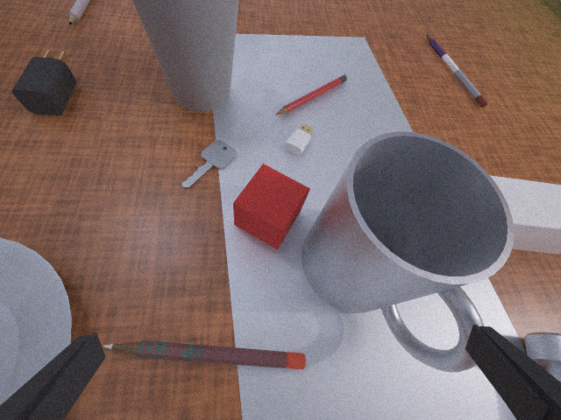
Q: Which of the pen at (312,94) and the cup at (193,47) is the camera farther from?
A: the pen
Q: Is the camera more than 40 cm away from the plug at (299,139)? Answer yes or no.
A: no
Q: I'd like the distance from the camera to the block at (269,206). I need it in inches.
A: roughly 7.2 in
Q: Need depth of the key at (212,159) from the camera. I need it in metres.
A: roughly 0.238 m
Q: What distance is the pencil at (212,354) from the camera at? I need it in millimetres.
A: roughly 165 mm
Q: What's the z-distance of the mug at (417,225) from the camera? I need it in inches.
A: roughly 7.3 in
